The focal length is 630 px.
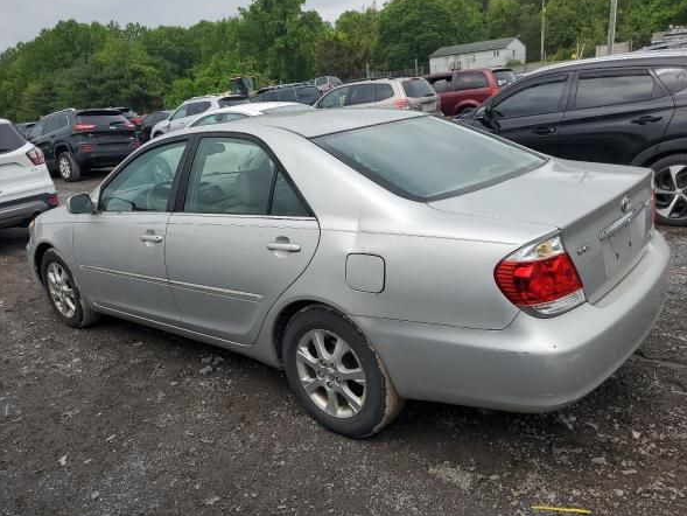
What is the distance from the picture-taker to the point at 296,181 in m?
3.20

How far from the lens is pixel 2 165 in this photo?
25.8 feet

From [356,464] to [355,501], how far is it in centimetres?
27

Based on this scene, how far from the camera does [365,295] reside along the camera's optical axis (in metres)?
2.80

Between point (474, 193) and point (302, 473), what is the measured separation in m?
1.54

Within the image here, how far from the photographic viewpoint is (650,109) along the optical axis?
6.26 metres

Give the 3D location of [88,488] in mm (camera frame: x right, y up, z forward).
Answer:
(-1234, -1113, 3016)

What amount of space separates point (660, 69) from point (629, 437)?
4.65 meters

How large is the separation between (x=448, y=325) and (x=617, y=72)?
5077 mm

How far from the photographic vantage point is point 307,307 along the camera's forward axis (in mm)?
3093

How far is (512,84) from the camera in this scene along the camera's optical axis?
24.3ft

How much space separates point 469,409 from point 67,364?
2894 mm

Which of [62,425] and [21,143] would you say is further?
[21,143]

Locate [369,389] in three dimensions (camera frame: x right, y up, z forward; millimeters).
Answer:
(120, -614, 2949)

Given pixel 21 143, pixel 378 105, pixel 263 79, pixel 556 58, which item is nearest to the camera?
pixel 21 143

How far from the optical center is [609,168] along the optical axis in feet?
11.3

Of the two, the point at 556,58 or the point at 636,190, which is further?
the point at 556,58

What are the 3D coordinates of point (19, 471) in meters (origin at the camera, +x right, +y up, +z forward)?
(-1.68, -1.10, 3.23)

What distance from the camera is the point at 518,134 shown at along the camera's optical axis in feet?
23.8

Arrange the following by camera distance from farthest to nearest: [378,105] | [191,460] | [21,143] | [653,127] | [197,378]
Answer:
[378,105], [21,143], [653,127], [197,378], [191,460]

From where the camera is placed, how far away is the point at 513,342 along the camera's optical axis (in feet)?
8.12

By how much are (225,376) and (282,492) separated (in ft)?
4.33

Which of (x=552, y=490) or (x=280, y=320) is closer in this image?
(x=552, y=490)
